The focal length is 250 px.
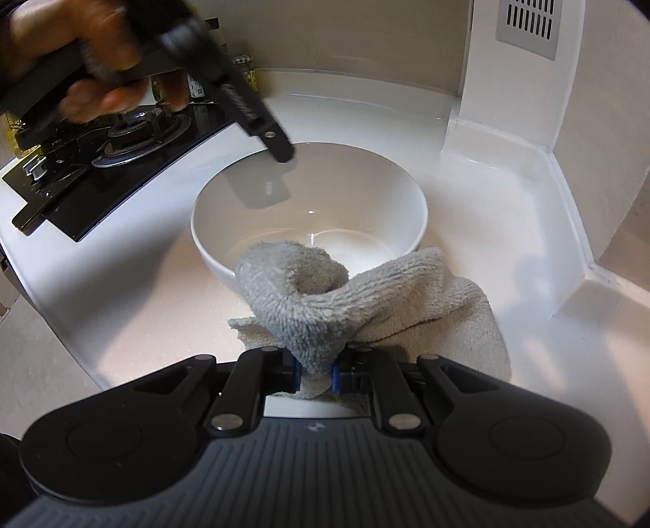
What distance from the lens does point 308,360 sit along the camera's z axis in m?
0.10

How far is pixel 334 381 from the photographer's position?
0.10 m

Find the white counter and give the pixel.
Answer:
(467, 169)

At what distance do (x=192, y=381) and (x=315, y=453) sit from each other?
0.05m

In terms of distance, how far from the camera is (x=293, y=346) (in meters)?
0.10

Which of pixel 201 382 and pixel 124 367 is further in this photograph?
pixel 124 367

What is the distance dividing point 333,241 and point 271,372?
0.16m

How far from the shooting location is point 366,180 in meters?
0.22

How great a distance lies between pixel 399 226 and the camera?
0.21 m

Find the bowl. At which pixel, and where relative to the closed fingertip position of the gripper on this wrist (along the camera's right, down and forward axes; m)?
(326, 195), offset (0.003, -0.100, 0.110)

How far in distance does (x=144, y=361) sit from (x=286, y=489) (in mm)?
202

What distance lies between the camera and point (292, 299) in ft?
0.33

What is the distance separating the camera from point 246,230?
22.3 cm

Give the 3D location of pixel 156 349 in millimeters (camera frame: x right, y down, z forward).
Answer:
(-140, 72, 183)

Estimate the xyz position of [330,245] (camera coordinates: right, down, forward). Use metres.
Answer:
(0.008, -0.017, 0.236)

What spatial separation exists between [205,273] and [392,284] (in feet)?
0.60

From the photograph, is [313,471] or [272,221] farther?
[272,221]

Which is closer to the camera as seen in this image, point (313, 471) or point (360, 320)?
point (313, 471)

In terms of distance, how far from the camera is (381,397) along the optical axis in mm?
66

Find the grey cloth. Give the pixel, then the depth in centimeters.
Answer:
(326, 300), 10.0 centimeters
